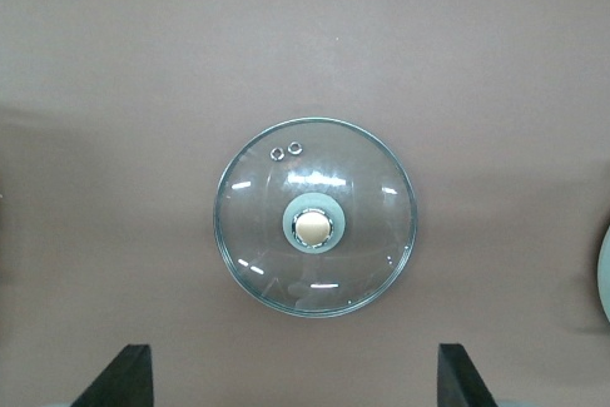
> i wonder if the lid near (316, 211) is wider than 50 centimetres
No.
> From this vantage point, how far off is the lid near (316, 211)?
I'd say 53.9 centimetres.
